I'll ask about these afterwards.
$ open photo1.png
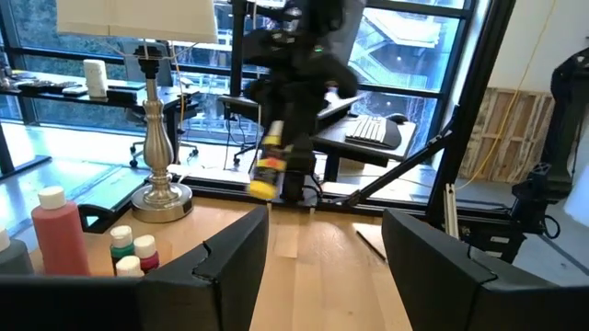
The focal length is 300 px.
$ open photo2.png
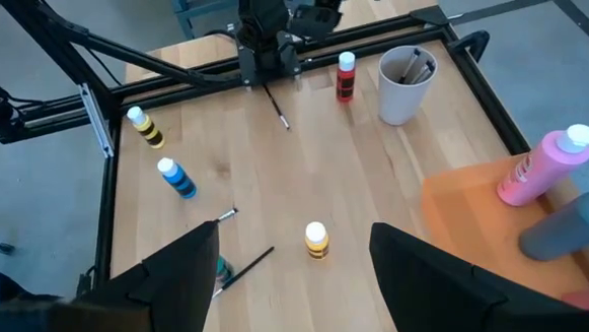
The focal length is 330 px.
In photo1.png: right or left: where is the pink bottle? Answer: left
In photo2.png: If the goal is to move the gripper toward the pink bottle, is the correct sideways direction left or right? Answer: right
